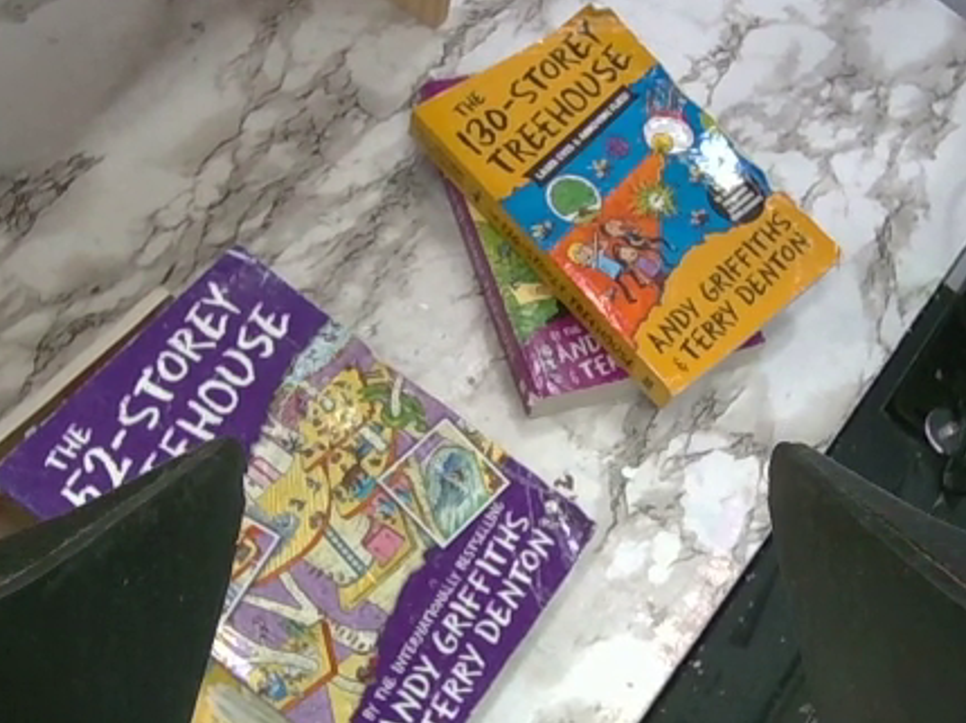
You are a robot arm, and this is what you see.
If the gripper's shell got scuffed by the purple book at x=406, y=552, which side, left or right in the camera's view, would the scuff least likely be on? Right.
Should a rope on the orange-yellow book at x=660, y=237 be pulled leftwards to centre it in the frame? Yes.
If this photo were rotated 180 degrees, would the purple book at x=406, y=552 end up to the left or right of the orange-yellow book at x=660, y=237? Right.
